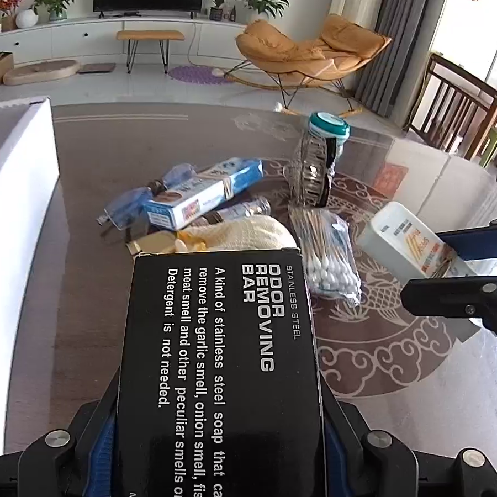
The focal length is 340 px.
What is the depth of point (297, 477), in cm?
7.8
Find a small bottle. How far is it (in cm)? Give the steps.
Pixel: (258, 205)
Endpoints: (199, 216), (270, 205)
Size in pixels = sqrt((270 - 199)^2 + (216 - 205)^2) = 72 px
True size: about 7.2 cm
Depth = focal length * true size / size in pixels = 340 * 7.2 / 72 = 34.0 cm
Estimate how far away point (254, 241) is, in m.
0.271
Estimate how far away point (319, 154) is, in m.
0.366
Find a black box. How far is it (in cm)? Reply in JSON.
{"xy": [218, 447], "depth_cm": 8.4}
